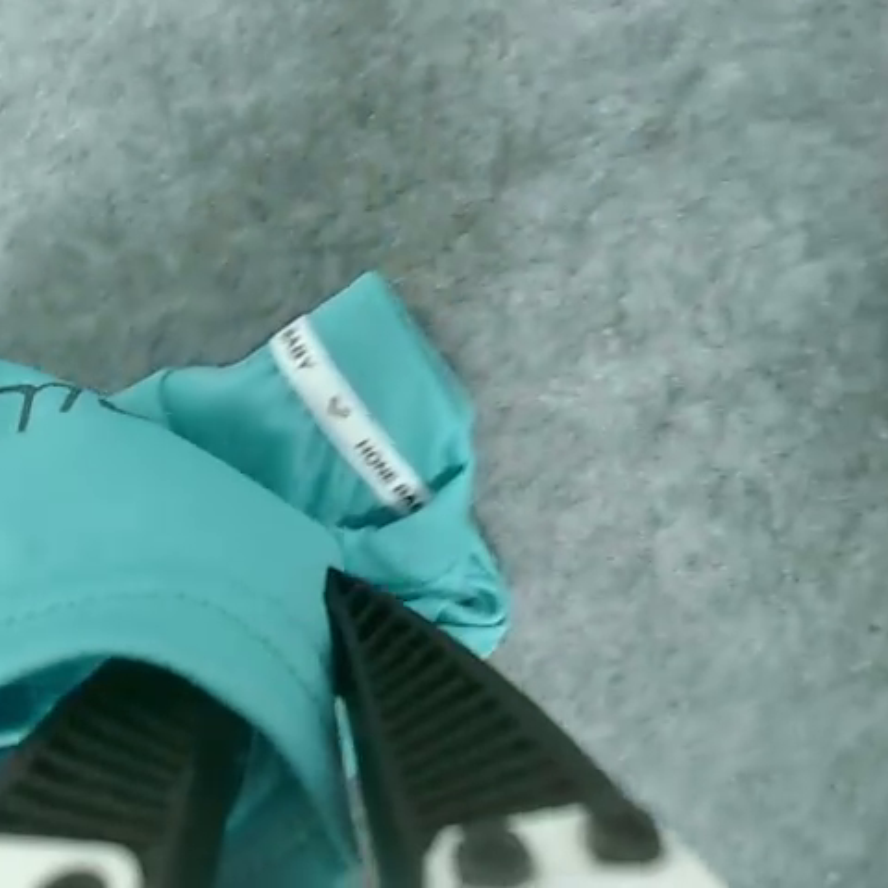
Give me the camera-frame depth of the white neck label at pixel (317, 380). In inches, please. ~7.5 in
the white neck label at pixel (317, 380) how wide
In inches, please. ~0.4 in
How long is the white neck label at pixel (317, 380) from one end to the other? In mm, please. ~51 mm
